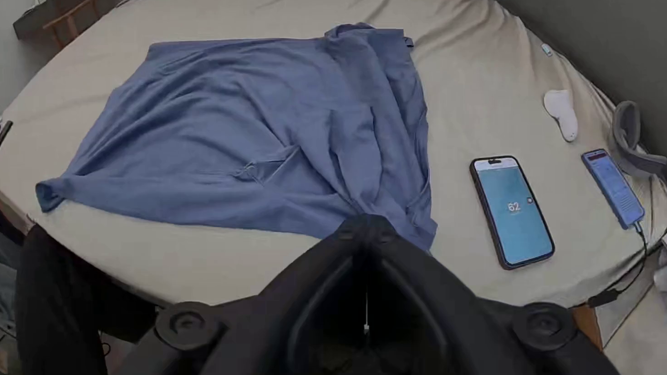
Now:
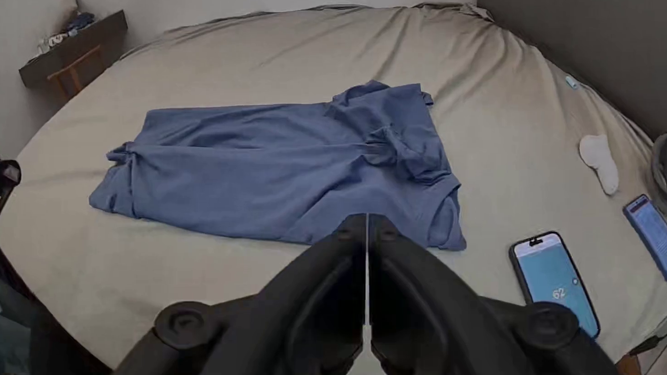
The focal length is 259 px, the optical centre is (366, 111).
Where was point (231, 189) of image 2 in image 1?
[230, 100]
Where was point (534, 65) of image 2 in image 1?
[514, 30]
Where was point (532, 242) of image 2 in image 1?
[491, 161]
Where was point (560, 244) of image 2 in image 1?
[517, 167]
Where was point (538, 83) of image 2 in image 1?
[515, 44]
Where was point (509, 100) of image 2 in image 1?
[484, 54]
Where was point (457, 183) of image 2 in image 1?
[427, 106]
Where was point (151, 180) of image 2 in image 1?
[154, 98]
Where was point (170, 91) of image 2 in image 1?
[170, 29]
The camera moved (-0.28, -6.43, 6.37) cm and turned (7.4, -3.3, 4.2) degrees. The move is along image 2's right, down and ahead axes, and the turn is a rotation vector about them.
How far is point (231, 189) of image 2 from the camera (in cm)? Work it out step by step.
Match in image 1: (230, 100)
Lens distortion: too large to triangulate
Depth by eye ~ 33.3 cm
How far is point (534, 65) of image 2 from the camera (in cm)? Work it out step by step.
Match in image 1: (514, 30)
Lens distortion: too large to triangulate
Depth by eye ~ 68.5 cm
